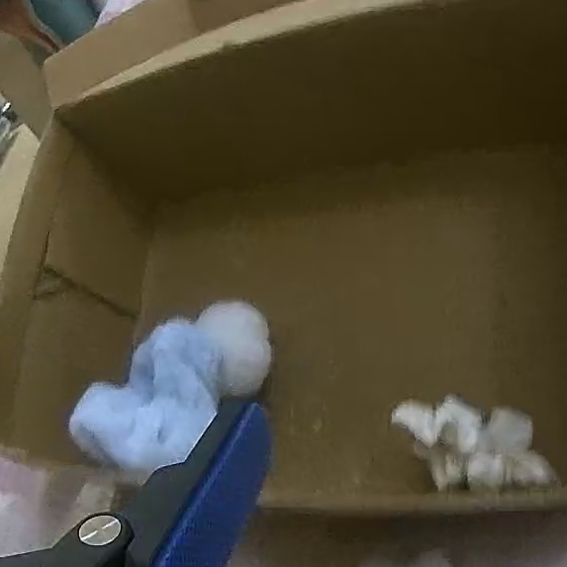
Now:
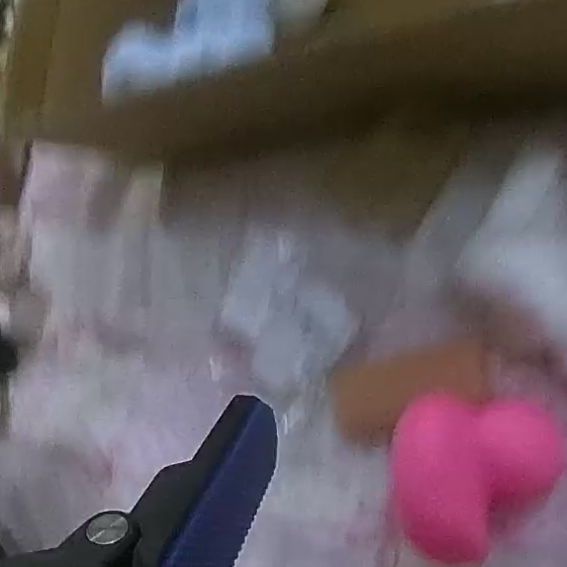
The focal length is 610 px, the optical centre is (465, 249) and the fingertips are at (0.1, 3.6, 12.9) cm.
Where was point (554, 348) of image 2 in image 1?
out of view
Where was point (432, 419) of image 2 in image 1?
out of view
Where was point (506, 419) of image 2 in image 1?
out of view
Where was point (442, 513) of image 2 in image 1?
out of view
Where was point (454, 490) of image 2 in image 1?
out of view
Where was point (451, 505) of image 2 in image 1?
out of view
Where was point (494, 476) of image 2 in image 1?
out of view
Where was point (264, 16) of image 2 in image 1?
[212, 392]
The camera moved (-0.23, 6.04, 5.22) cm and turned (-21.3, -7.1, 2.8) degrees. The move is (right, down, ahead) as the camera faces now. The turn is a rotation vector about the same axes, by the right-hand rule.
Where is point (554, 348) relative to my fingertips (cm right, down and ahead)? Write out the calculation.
Same point in image 1: out of view, so can't triangulate
Estimated depth: about 15.6 cm
Right of the camera = (x - centre x) * depth / focal length = (554 - 465) * 15.6 / 610 = 2.3 cm
Down from the camera = (y - centre y) * depth / focal length = (348 - 249) * 15.6 / 610 = 2.5 cm
From the fingertips = (right, down, depth) - fingertips = (2.3, 2.5, 15.6) - (0.1, 3.6, 12.9) = (2.2, -1.1, 2.7) cm
If I closed now, would that point be between the fingertips? no
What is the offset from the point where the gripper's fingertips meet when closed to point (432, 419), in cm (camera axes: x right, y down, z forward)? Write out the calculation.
Same point in image 1: out of view, so can't triangulate
Estimated depth: about 14.2 cm
Right of the camera = (x - centre x) * depth / focal length = (432 - 465) * 14.2 / 610 = -0.8 cm
Down from the camera = (y - centre y) * depth / focal length = (419 - 249) * 14.2 / 610 = 4.0 cm
From the fingertips = (right, down, depth) - fingertips = (-0.8, 4.0, 14.2) - (0.1, 3.6, 12.9) = (-0.9, 0.4, 1.3) cm
If I closed now, would that point be between the fingertips? maybe
